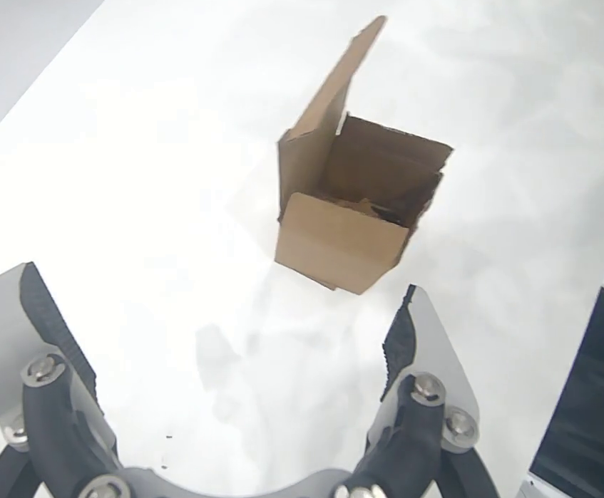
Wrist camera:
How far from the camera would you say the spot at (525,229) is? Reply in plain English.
The depth of the spot at (525,229) is 13.3 inches.

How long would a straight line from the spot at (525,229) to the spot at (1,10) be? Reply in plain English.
The vector from the spot at (525,229) to the spot at (1,10) has a length of 75.5 inches.

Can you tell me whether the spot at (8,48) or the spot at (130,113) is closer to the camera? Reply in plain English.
In this photo, of the spot at (8,48) and the spot at (130,113), the one closer to the camera is the spot at (130,113).

